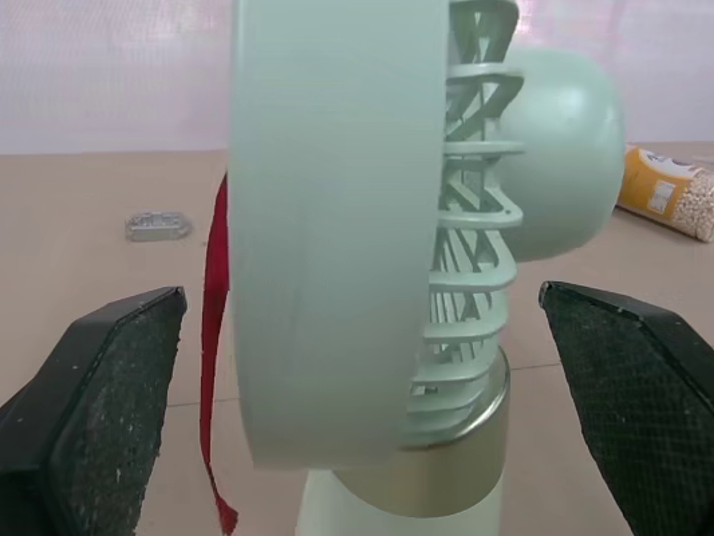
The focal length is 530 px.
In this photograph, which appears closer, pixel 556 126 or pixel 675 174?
pixel 556 126

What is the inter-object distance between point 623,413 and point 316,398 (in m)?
0.045

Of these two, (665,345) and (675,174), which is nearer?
(665,345)

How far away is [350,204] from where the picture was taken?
0.056 meters

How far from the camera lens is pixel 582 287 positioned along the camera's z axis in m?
0.097

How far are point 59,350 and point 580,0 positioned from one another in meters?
0.825

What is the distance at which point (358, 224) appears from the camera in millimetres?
57

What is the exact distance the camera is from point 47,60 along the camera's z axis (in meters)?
0.567

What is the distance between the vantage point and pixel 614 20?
0.746 meters

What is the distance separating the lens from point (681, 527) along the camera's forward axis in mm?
65

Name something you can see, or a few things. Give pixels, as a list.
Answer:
- red strip (209, 345)

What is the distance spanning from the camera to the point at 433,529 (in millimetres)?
158

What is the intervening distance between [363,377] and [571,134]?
67mm

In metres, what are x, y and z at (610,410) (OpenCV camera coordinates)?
(0.038, 0.021, 0.079)

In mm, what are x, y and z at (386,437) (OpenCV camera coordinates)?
(4, 23, 71)

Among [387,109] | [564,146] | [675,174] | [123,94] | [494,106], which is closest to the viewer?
[387,109]

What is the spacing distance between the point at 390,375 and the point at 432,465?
95 millimetres

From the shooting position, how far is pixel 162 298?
0.089 meters
